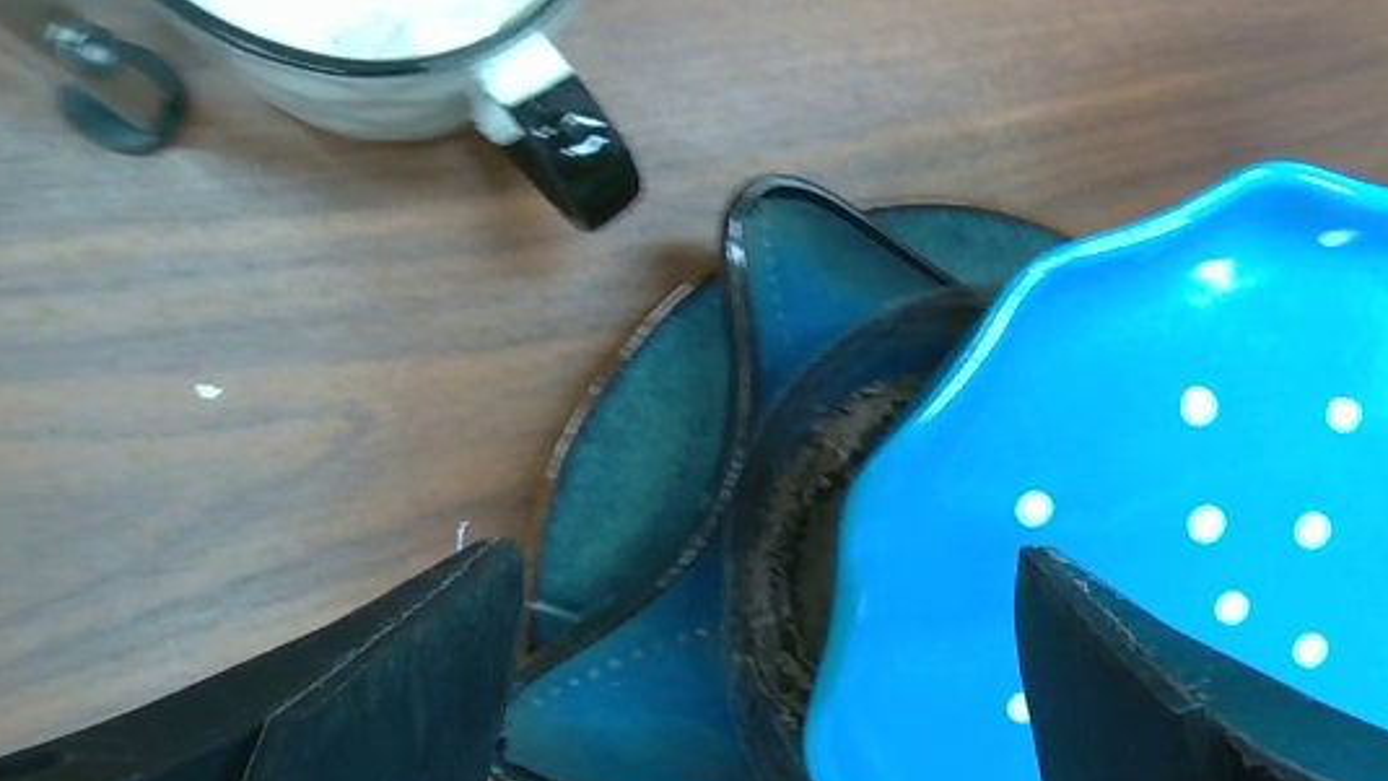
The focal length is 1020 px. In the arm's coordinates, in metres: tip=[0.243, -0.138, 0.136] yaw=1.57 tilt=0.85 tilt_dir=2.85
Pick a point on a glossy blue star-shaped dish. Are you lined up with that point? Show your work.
Glossy blue star-shaped dish: at (1218, 403)
Where the gripper would land if it went straight down: (649, 485)
Error right in the picture ≈ 0.105 m
Error up in the picture ≈ 0.022 m
Picture right, in the arm's axes = (cos(yaw), sin(yaw)) = (cos(1.57), sin(1.57)) = (0.001, 1.000)
Picture up, in the arm's axes = (-sin(yaw), cos(yaw)) = (-1.000, 0.001)
Move = error right × picture right + error up × picture up = 0.105 × (0.001, 1.000) + 0.022 × (-1.000, 0.001) = (-0.022, 0.105) m
Target = tip + move = (0.243, -0.138) + (-0.022, 0.105) = (0.221, -0.033) m
Distance to move = √((-0.022)² + 0.105²) = 0.107 m
Lined up (within 0.02 m)? 0.107 ≥ 0.02, so no
